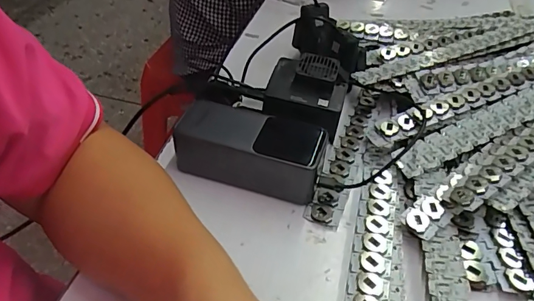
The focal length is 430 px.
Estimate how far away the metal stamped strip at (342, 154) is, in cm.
42.0
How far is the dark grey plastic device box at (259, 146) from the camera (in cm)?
39.1
